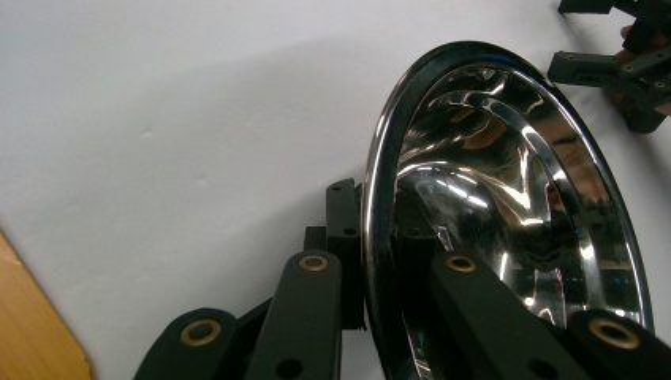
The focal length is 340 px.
### Of the two, the bowl seen at <508, 197> and the point at <304, 189>, which one is farther back?
The bowl seen at <508, 197>.

### Kindly provide the distance between the point at <29, 363> and the bowl seen at <508, 197>. Measure in mm. Roughly is fine.
194 mm.

### Figure out whether the point at <480, 60> or the point at <29, 363> is nearer the camera.
The point at <29, 363>.

